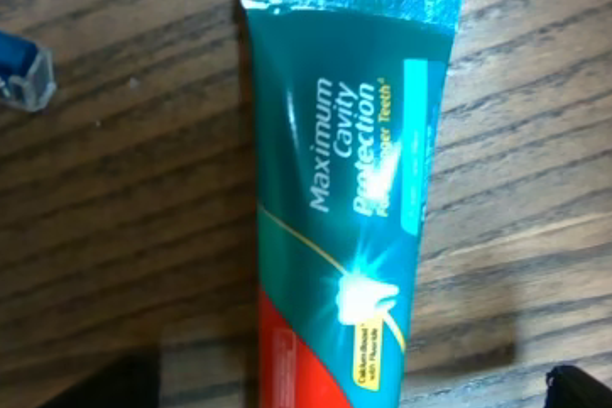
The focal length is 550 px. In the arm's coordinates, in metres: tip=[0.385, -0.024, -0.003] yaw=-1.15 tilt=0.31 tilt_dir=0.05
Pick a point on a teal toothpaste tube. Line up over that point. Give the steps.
Teal toothpaste tube: at (352, 31)
Going straight down, the gripper lands at: (343, 386)
Error right in the picture: about 0.001 m
Error up in the picture: about 0.060 m
Picture right, in the arm's axes = (cos(yaw), sin(yaw)) = (cos(-1.15), sin(-1.15)) = (0.408, -0.913)
Picture up, in the arm's axes = (-sin(yaw), cos(yaw)) = (0.913, 0.408)
Move = error right * picture right + error up * picture up = 0.001 * (0.408, -0.913) + 0.060 * (0.913, 0.408) = (0.055, 0.024) m
Goal = tip + move = (0.385, -0.024) + (0.055, 0.024) = (0.440, 0.000) m
Distance to move = sqrt(0.055^2 + 0.024^2) = 0.060 m
Lined up before the move (within 0.02 m)? 0.060 >= 0.02, so no
